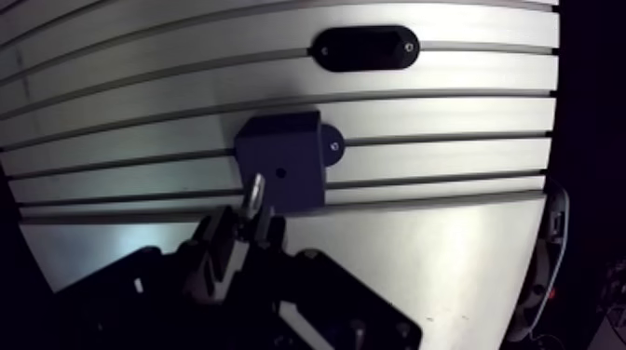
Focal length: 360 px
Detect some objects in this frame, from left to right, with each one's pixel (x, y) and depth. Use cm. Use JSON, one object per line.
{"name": "dark purple block", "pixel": [286, 150], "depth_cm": 31.2}
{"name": "black oval plate", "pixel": [376, 47], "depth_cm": 31.9}

